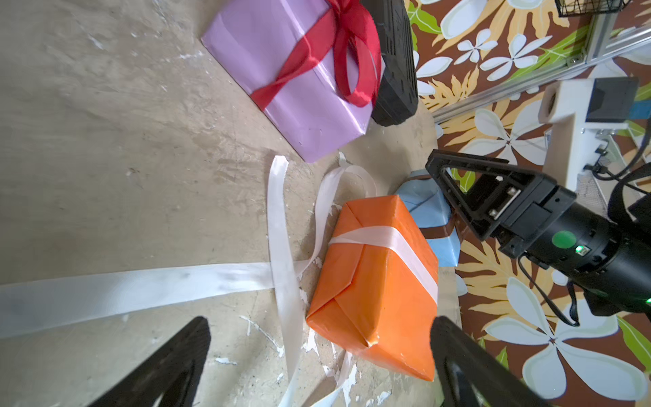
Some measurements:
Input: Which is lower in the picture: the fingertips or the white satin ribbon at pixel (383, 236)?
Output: the fingertips
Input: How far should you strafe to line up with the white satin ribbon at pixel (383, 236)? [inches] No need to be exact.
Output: right by 2 inches
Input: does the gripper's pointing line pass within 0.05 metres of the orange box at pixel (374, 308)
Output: no
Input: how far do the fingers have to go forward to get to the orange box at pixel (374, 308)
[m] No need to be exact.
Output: 0.06 metres
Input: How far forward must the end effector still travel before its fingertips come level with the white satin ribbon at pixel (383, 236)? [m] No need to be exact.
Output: 0.11 metres
